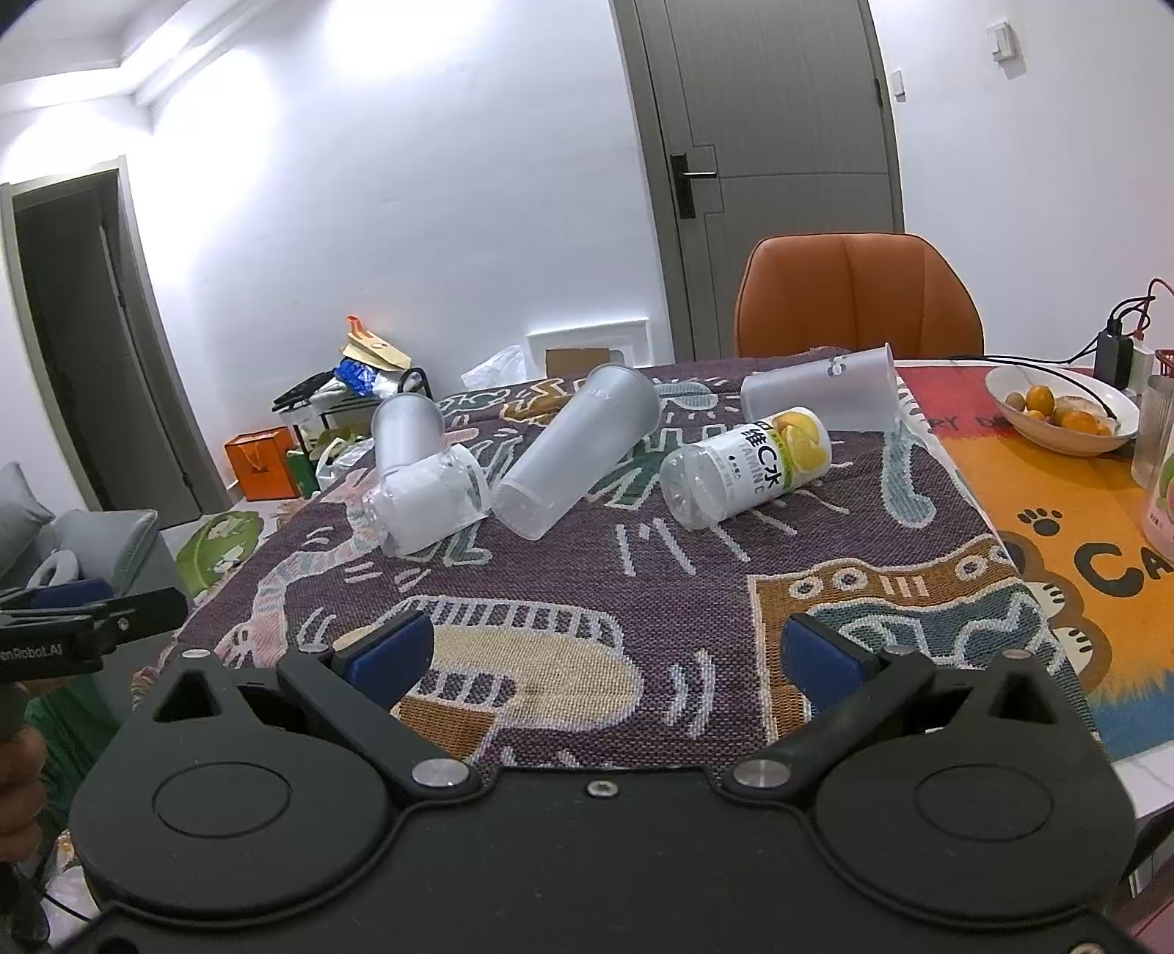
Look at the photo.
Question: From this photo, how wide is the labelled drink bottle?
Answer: 0.059 m

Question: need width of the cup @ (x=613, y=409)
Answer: 0.064 m

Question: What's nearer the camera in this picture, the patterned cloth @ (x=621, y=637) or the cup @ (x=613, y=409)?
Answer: the patterned cloth

